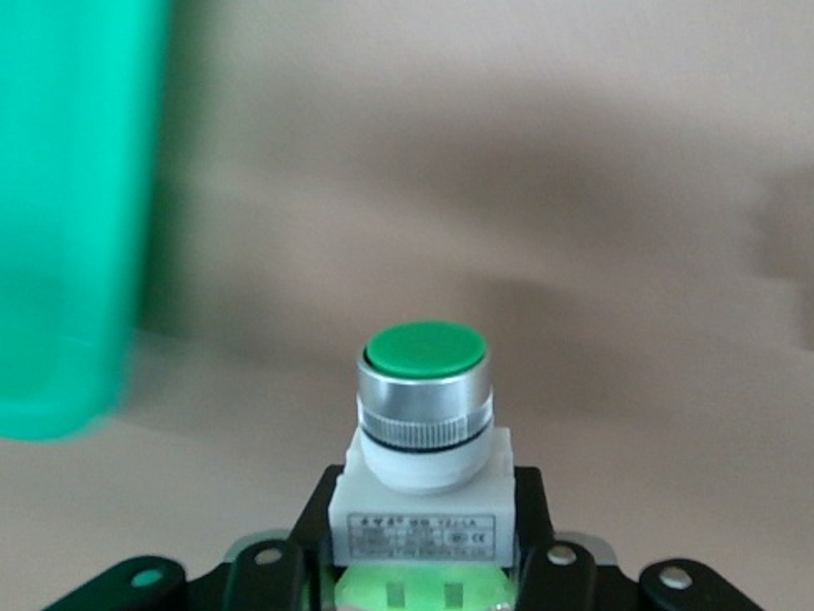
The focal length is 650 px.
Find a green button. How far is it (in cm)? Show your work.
Position in the image: (426, 350)
Edges: (365, 350), (485, 350)
Apparent span = 485 − 365 = 120 px
Actual span ≈ 2.5 cm
Depth = focal length × actual span / apparent span = 650 × 2.5 / 120 = 13.5 cm
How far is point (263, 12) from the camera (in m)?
0.19
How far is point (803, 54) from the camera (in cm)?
18.6
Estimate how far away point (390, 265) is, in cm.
21.8
